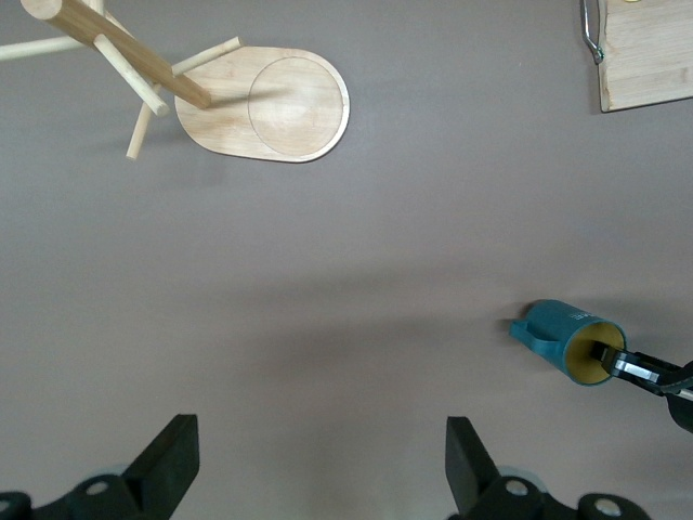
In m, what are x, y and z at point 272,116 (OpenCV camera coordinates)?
(-0.098, -0.187, 0.527)

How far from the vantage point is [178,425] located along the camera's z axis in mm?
138

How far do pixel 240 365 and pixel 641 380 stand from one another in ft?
1.575

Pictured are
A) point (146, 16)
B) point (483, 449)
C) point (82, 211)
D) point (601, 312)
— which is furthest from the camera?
point (601, 312)

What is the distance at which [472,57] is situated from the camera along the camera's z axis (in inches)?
20.70

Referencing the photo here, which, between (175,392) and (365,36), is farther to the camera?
(175,392)

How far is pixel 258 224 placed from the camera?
1.837 ft

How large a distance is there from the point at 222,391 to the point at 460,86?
1.730 feet

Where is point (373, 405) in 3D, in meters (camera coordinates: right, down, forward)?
(0.034, 0.205, 0.610)

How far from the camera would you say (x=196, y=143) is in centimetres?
53.9

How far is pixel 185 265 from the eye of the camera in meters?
0.568

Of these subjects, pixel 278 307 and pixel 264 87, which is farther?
pixel 278 307

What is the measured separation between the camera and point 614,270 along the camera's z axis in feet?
1.904

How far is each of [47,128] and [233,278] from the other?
11.89 inches

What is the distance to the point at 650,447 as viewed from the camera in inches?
24.83

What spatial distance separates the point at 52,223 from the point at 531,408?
71.8 cm

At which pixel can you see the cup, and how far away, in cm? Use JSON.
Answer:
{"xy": [564, 340], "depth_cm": 46.3}

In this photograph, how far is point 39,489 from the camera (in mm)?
624
